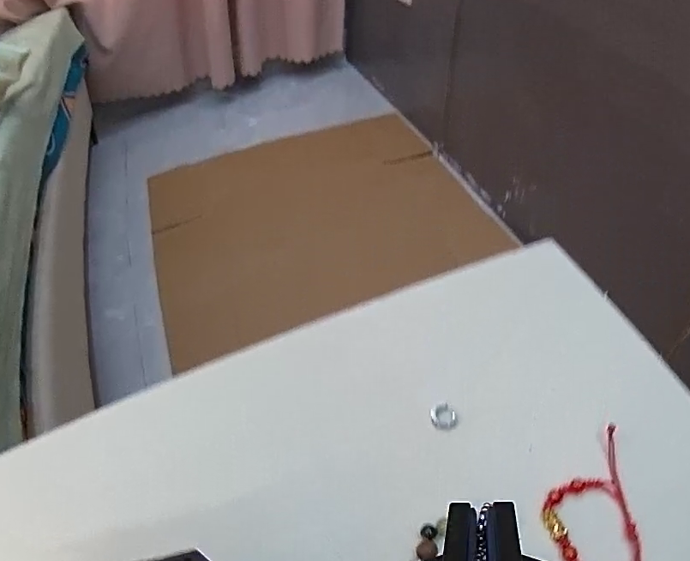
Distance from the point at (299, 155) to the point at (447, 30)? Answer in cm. 46.0
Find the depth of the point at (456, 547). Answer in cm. 9.3
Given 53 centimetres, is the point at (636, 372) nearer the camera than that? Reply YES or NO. YES
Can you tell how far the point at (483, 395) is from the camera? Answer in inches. 10.5
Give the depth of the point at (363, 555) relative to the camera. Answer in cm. 21.4
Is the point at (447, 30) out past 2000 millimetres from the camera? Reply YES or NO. NO
